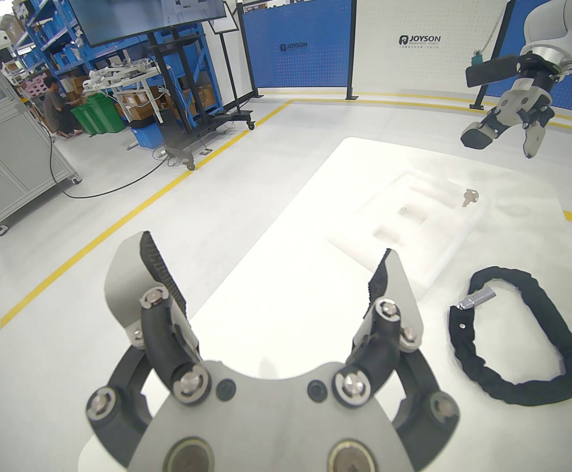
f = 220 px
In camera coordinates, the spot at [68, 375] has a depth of 0.92 m.
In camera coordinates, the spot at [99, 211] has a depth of 1.83 m.
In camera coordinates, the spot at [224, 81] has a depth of 2.93 m.
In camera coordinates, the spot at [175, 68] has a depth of 2.17 m.
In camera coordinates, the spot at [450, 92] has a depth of 2.32 m.
